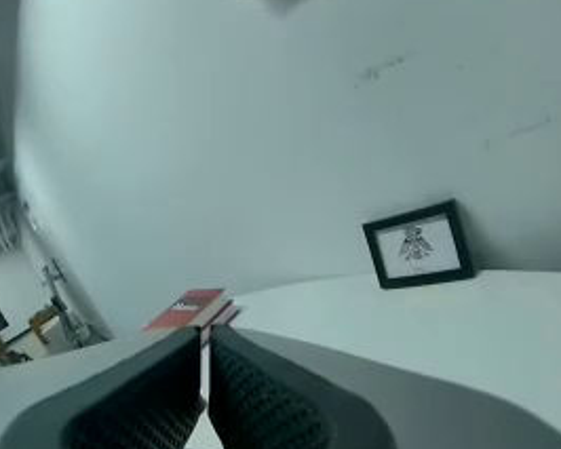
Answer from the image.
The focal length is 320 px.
Q: Is the spot at (89,399) more remote from the camera than the spot at (161,353)?
A: no
